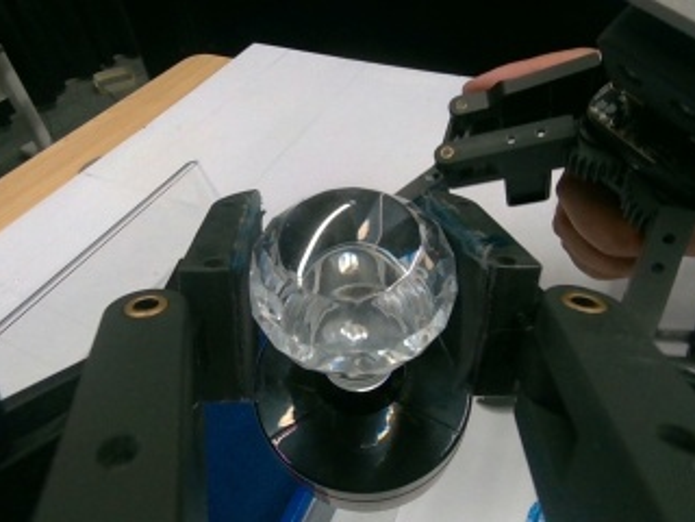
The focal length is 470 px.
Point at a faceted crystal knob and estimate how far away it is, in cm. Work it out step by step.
Position in the image: (352, 286)
Endpoints: (279, 216), (424, 347)
Apparent size = √((424 − 279)² + (347 − 216)²) = 195 px
Real size ≈ 4.0 cm
Distance = focal length × real size ÷ apparent size = 470 × 4.0 ÷ 195 = 9.6 cm
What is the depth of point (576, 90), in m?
0.171
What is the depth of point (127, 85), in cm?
205.0
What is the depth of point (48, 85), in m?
1.966
